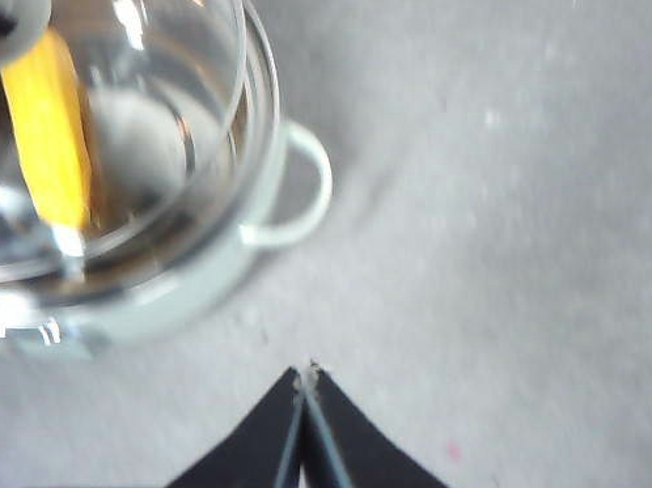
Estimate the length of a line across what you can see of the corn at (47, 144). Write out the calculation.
Real size ≈ 3.8 cm
Edge pixels: (18, 151), (85, 136)
Size in pixels = √((85 − 18)² + (151 − 136)²) = 69 px
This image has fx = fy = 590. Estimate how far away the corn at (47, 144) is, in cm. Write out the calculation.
Distance from the camera = focal length × real size ÷ size in pixels = 590 × 3.8 ÷ 69 = 32.5 cm
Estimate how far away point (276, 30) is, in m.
0.475
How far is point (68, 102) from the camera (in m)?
0.341
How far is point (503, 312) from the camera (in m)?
0.450
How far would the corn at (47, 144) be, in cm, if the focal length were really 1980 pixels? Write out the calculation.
Distance from the camera = focal length × real size ÷ size in pixels = 1980 × 3.8 ÷ 69 = 109.0 cm
